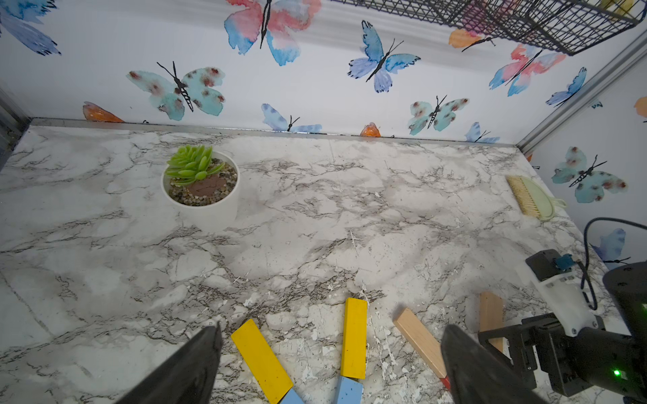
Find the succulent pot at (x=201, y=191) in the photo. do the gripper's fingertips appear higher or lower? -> lower
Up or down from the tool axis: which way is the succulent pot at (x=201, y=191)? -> down
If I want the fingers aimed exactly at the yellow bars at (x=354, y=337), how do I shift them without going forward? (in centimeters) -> right: 3.8; down: 19.8
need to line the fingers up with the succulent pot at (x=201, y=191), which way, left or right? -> left
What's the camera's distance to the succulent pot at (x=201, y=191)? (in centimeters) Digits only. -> 28.7
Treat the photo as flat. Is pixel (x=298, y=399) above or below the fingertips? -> below
